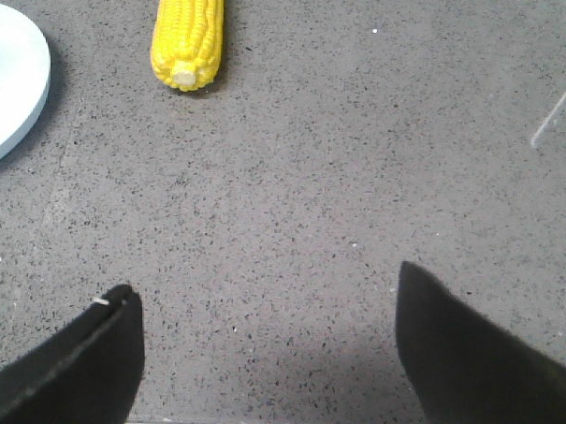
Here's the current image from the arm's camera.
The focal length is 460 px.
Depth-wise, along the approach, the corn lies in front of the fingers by 24.4 centimeters.
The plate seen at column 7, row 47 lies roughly 35.6 centimeters from the fingertips.
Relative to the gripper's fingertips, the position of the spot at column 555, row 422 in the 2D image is lower.
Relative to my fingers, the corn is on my left.
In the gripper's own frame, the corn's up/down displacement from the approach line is 6.3 centimeters up.
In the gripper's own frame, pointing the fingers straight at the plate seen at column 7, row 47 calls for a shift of 20.8 centimeters left and 4.6 centimeters up.
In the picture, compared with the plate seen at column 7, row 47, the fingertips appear lower.
